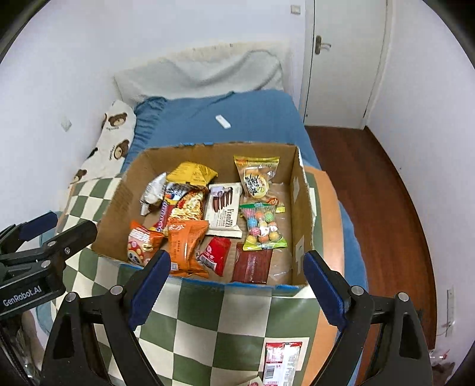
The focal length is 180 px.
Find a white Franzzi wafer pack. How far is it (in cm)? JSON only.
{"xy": [224, 209], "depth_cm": 35.1}
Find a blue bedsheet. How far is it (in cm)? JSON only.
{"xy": [255, 116], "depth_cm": 116.3}
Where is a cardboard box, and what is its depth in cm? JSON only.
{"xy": [300, 208], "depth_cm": 29.2}
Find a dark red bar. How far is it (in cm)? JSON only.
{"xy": [252, 264], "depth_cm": 29.1}
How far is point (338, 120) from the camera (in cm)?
172.8
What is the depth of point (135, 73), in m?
1.179
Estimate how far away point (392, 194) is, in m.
1.261
